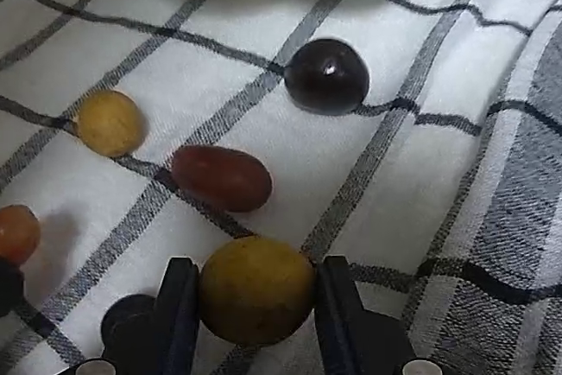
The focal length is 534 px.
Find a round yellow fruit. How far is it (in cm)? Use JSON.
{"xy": [259, 289], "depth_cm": 11.1}
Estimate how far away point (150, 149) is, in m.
0.18
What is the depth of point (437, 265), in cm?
13.4
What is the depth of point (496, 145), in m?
0.15
